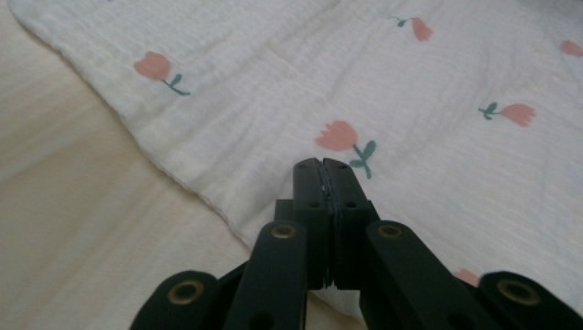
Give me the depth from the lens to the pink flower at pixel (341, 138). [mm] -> Its depth is about 132 millimeters.
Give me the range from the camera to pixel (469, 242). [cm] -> 11.9 centimeters.
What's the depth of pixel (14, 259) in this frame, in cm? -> Pixel (14, 259) sits about 9.2 centimeters away.
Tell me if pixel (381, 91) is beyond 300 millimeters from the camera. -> No
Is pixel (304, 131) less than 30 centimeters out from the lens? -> Yes
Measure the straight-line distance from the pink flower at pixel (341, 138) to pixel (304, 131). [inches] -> I get 0.7 inches.
